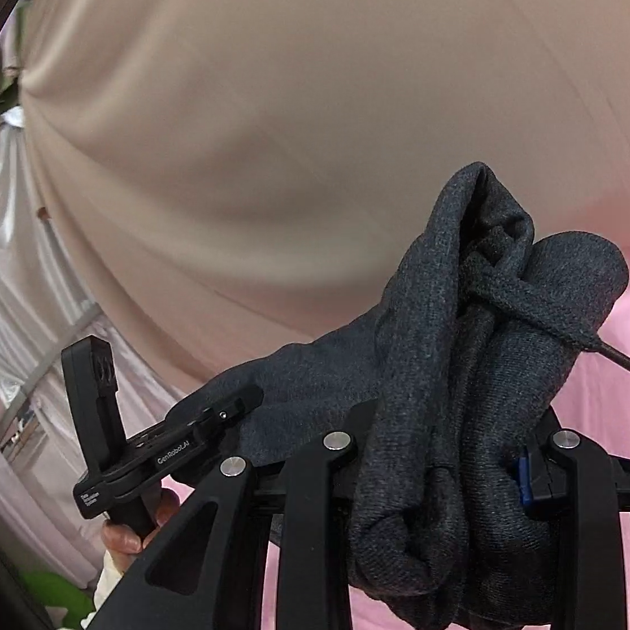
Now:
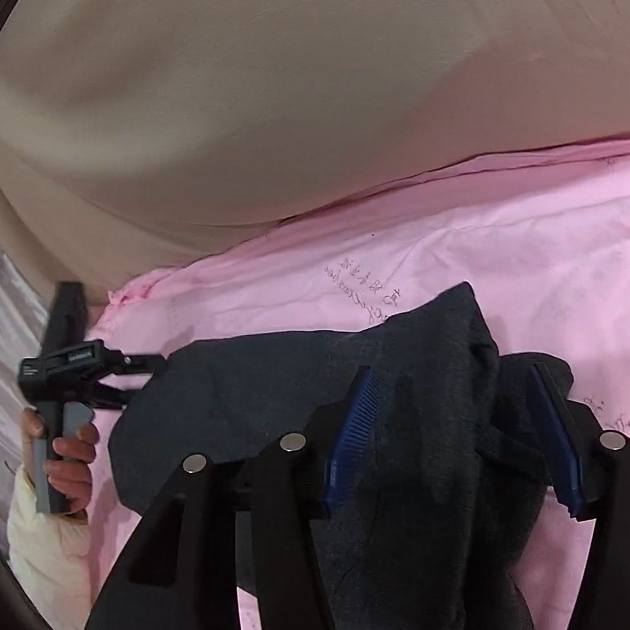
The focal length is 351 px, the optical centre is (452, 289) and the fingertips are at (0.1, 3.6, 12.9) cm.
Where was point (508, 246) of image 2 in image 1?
[623, 335]
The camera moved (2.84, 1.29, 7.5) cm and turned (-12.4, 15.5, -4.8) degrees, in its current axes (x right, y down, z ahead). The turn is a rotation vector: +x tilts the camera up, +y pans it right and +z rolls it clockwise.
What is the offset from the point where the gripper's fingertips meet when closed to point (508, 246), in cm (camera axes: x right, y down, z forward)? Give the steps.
Same point in image 1: (623, 335)
Lens distortion: too large to triangulate
Depth ≈ 22.2 cm
Right of the camera = (x − centre x) × depth / focal length = (508 − 452) × 22.2 / 351 = 3.5 cm
Down from the camera = (y − centre y) × depth / focal length = (246 − 289) × 22.2 / 351 = -2.7 cm
Offset = (right, down, depth) − fingertips = (3.5, -2.7, 22.2) − (0.1, 3.6, 12.9) = (3.4, -6.3, 9.3) cm
Is that point where the fingertips would close? no
